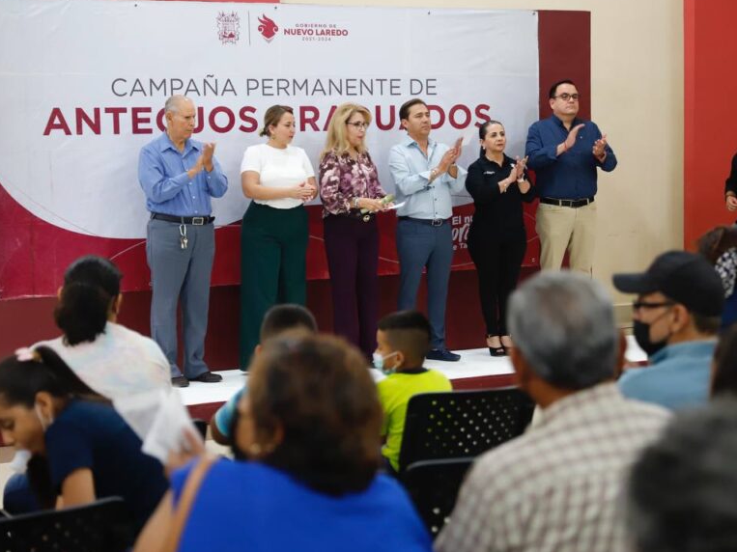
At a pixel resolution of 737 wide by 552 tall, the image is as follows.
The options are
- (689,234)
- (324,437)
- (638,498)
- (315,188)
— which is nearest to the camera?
(638,498)

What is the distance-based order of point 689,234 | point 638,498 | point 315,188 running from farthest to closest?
point 689,234 → point 315,188 → point 638,498

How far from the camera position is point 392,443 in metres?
3.52

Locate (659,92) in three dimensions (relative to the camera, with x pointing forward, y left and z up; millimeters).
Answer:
(9402, -2235, 1415)

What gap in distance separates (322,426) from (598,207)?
7.80 m

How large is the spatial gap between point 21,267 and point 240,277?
3.97ft

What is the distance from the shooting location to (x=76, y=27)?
252 inches

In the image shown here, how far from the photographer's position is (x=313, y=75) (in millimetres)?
6988

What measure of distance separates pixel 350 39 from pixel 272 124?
81 centimetres

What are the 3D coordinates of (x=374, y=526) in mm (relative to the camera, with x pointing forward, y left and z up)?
(1732, -8, -357)

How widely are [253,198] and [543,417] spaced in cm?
488

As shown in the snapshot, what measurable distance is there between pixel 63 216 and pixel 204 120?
0.96m

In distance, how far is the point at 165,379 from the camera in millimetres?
3395

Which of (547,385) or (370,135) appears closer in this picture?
(547,385)

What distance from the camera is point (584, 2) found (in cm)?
916

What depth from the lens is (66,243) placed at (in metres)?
6.43

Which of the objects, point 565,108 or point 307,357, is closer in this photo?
point 307,357

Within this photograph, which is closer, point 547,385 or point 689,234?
point 547,385

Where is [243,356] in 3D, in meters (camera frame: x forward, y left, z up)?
(6.82, 0.70, -0.45)

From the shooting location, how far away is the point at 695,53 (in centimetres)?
922

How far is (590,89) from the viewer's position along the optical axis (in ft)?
27.6

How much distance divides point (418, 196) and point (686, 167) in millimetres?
3241

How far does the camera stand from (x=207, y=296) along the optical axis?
21.5ft
